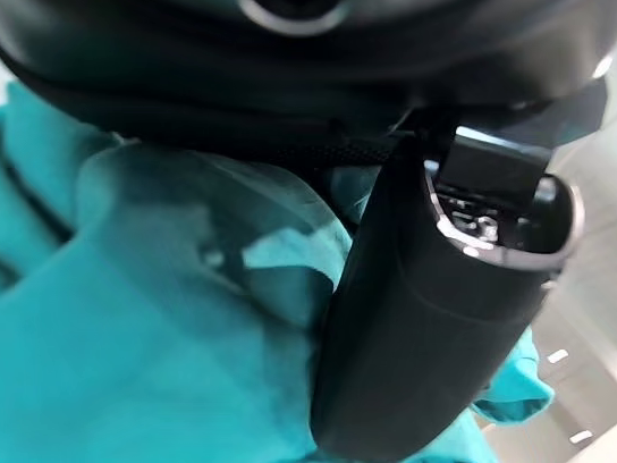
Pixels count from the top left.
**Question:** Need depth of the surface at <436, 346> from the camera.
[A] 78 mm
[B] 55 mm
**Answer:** A

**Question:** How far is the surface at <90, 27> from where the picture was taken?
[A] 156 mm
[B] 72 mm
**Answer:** B

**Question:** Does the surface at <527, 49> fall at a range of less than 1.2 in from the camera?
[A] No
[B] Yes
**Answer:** A

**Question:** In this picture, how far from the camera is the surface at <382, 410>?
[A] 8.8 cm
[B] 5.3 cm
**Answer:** A

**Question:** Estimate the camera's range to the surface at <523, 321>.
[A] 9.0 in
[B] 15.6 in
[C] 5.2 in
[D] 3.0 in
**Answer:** D

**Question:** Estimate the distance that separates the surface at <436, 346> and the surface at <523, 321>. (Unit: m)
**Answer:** 0.020 m

